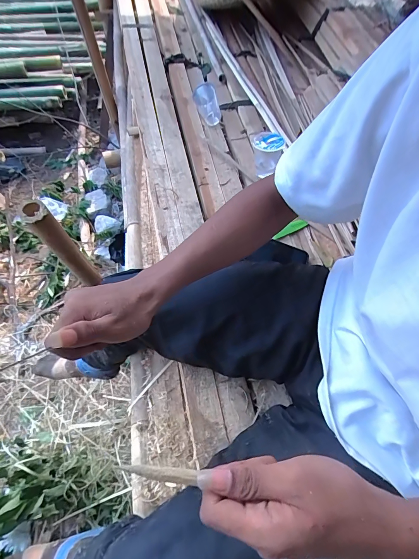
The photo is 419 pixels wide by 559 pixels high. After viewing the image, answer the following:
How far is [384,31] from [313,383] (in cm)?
124.5

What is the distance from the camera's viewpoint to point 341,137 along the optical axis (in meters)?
0.289

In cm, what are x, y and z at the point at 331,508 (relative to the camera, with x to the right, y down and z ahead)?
(7.5, 14.1, 18.8)

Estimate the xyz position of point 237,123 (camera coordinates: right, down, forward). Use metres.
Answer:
(0.078, -0.424, 0.833)

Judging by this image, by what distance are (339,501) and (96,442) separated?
1002 millimetres

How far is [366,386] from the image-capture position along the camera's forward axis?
33.6 cm

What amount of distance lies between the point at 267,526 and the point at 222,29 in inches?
52.68

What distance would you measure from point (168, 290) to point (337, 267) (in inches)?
10.79

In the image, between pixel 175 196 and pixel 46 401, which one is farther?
pixel 46 401

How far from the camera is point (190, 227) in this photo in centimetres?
63.0

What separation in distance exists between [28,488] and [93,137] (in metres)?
1.958

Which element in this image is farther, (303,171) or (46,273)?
(46,273)

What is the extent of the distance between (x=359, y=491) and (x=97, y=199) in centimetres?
171.8

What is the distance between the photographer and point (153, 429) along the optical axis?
1.773 feet

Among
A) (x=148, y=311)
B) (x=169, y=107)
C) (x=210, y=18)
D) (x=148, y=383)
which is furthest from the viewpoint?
(x=210, y=18)

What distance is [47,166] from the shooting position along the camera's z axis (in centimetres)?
185.4

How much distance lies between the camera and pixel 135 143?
871mm

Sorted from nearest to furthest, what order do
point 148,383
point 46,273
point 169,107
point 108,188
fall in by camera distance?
1. point 148,383
2. point 169,107
3. point 46,273
4. point 108,188

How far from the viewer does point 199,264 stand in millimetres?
357

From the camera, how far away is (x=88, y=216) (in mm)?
1612

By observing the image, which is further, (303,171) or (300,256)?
(300,256)

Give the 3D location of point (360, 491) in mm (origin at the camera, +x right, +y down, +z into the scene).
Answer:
(96, 135, 195)

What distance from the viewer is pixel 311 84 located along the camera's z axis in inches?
32.26
